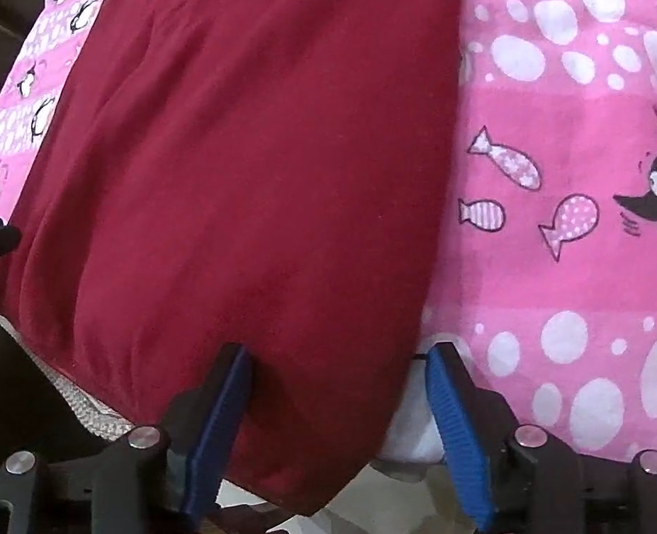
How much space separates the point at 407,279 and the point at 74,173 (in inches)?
7.20

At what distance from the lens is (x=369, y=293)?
12.4 centimetres

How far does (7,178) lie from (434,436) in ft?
1.526

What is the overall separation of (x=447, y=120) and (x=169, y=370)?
0.127 metres

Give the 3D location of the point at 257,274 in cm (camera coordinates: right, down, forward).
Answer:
(-2.3, 0.2, 13.8)

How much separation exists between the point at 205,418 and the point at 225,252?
0.071m

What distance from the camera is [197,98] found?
0.597 feet

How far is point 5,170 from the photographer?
374 millimetres

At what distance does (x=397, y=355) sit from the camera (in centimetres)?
12.0

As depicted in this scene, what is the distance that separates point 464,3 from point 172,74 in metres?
0.148

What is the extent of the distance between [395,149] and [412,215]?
0.022 meters

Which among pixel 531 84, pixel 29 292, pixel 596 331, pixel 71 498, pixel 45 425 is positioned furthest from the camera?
pixel 45 425

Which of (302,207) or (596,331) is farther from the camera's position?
(302,207)

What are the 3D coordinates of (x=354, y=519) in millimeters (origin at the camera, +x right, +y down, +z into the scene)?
(38, 403, 612)

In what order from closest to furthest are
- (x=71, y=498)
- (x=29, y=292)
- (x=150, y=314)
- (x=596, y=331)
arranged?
(x=71, y=498) < (x=596, y=331) < (x=150, y=314) < (x=29, y=292)

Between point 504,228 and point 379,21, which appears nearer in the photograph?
point 504,228

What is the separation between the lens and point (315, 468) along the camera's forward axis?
0.125m

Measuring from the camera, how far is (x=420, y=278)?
0.122 meters

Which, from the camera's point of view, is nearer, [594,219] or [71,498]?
[71,498]

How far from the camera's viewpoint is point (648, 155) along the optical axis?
106 mm

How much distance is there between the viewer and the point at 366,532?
1.963 ft

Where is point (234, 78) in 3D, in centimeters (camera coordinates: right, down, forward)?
(-4.1, -8.0, 17.1)

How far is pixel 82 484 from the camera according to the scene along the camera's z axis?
6.8 cm
